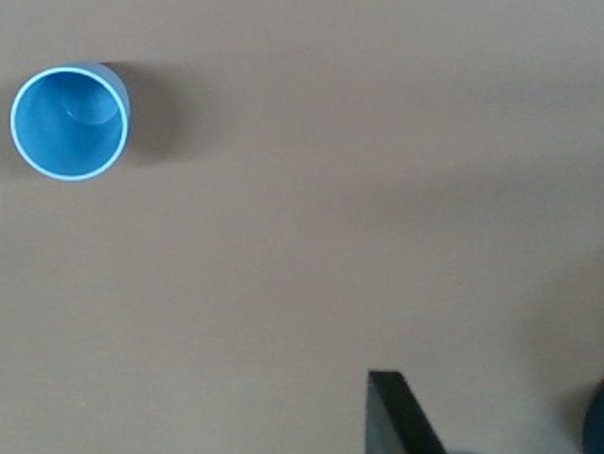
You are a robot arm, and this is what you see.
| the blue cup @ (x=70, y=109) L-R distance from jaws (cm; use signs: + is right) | -10.4 |
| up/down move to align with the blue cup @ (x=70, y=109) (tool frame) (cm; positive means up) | 3.3 |
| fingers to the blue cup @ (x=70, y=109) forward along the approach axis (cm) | 41.3 |
